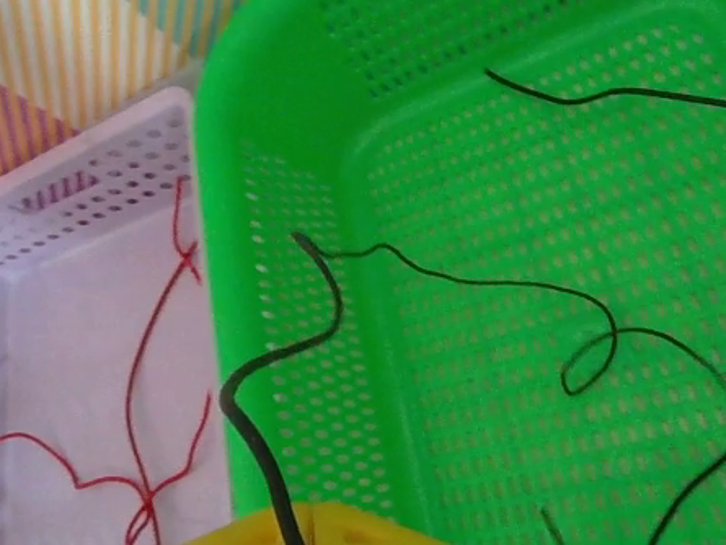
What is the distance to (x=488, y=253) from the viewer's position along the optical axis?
0.321m

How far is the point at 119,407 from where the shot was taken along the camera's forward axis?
0.393m

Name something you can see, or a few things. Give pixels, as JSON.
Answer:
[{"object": "black wire", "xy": [240, 416]}]

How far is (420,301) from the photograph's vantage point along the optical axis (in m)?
0.329

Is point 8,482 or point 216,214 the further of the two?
point 8,482

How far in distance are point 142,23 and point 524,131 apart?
19.7 centimetres

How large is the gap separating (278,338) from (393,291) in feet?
0.275

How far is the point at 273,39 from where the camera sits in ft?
0.995

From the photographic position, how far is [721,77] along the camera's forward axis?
29.6 cm

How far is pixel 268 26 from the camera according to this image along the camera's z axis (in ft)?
0.981

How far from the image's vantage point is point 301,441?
0.856ft

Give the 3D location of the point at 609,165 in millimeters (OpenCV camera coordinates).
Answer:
(113, -49, 308)

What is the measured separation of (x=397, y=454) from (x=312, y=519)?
0.232m

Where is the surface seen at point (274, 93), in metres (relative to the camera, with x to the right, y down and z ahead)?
(-0.044, -0.088, 0.317)

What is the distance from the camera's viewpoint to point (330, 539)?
0.077 meters

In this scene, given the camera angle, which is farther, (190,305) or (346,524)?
(190,305)

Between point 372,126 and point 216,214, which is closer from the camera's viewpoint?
point 216,214

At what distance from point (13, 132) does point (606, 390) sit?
342 millimetres
